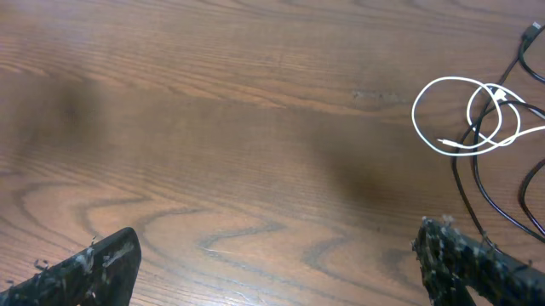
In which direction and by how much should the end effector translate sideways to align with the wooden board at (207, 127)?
left: 10.1 centimeters
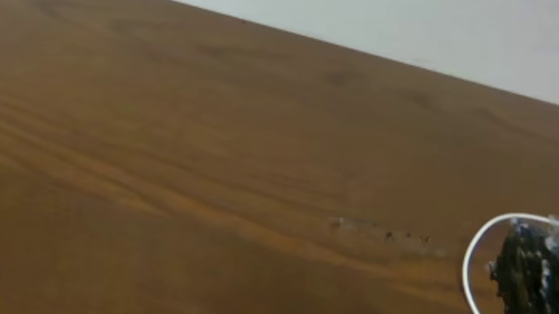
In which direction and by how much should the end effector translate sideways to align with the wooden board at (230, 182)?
left: 0.5 centimeters
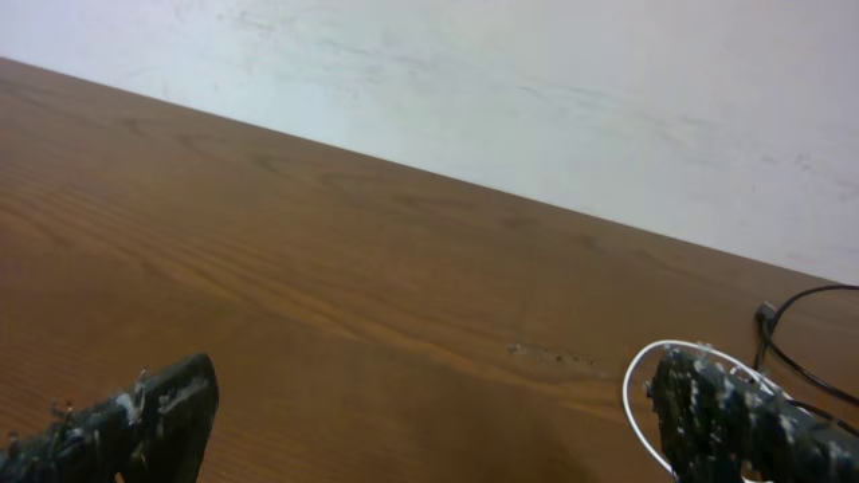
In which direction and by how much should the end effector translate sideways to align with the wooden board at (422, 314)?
left: 0.5 centimeters
